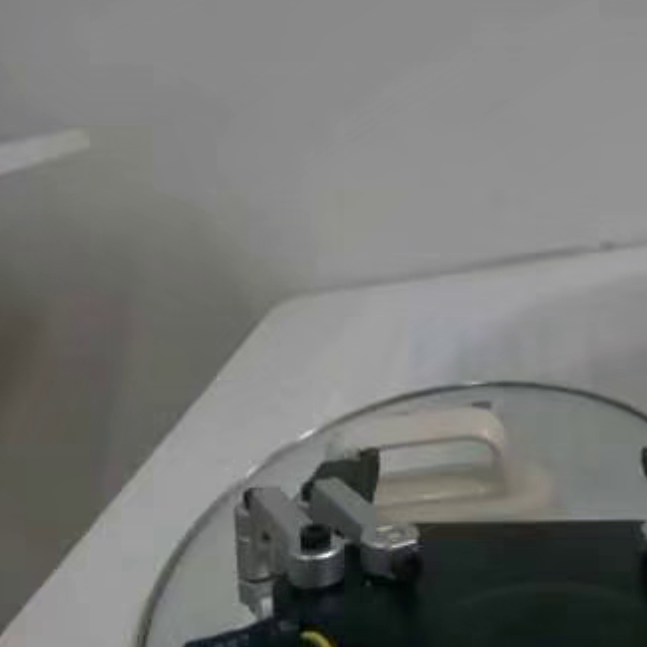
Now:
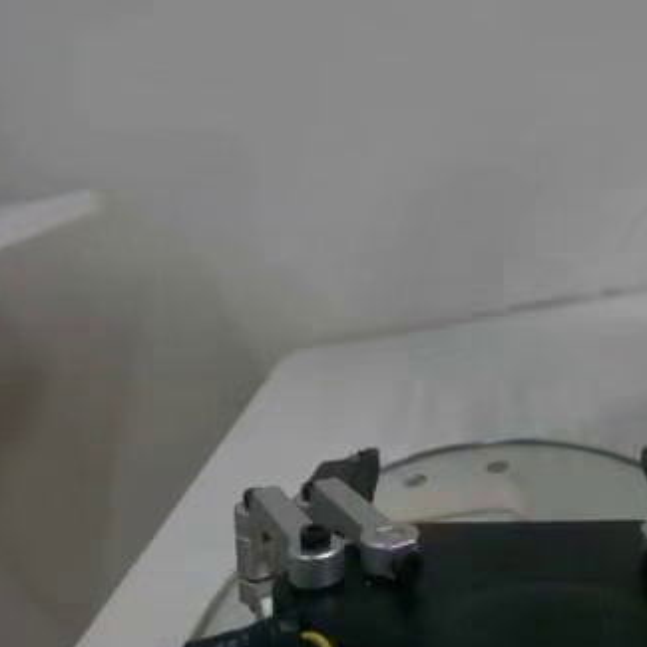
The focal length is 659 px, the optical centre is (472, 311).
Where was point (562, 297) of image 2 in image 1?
[558, 250]
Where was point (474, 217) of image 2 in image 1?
[470, 166]
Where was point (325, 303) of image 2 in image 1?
[318, 251]
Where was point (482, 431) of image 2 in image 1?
[470, 375]
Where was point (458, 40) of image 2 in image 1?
out of view
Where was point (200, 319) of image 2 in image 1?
[192, 265]
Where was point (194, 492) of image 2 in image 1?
[179, 431]
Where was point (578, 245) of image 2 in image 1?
[575, 196]
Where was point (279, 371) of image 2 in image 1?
[271, 318]
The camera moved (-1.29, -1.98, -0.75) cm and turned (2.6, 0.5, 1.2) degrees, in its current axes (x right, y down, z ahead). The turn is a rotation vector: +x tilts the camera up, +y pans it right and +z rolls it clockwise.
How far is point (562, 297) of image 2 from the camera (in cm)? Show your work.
Match in image 1: (558, 250)
Lens distortion: small
Without the rotation = (558, 250) rotated by (-2.6, -0.5, -1.2) degrees = (551, 278)
Parallax in y = 278 - 297 = -19 px
Pixels from centre = 278 - 311 = -33 px
Depth = (focal length · move down - pixels from centre · move ahead) / parallax = (659 · (-1.98) - (-33) · (-0.75)) / (-19) = (-1304.82 - 24.75) / (-19) = -1329.57 / (-19) = 70.0 cm
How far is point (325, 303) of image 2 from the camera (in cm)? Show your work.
Match in image 1: (318, 251)
Lens distortion: small
Without the rotation = (318, 251) rotated by (-2.6, -0.5, -1.2) degrees = (311, 284)
Parallax in y = 284 - 303 = -19 px
Pixels from centre = 284 - 311 = -27 px
Depth = (focal length · move down - pixels from centre · move ahead) / parallax = (659 · (-1.98) - (-27) · (-0.75)) / (-19) = (-1304.82 - 20.25) / (-19) = -1325.07 / (-19) = 69.7 cm
